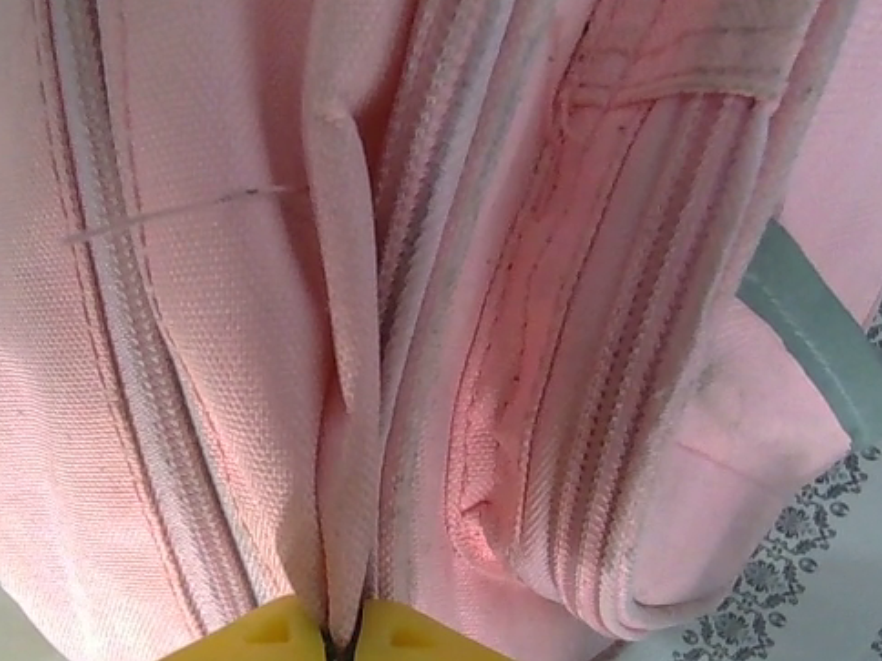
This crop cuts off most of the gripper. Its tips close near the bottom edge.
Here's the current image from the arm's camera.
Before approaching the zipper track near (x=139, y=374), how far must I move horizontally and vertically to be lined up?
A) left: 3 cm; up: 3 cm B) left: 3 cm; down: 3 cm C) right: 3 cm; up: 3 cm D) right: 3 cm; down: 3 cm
A
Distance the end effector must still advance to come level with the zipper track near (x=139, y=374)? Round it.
2 cm.
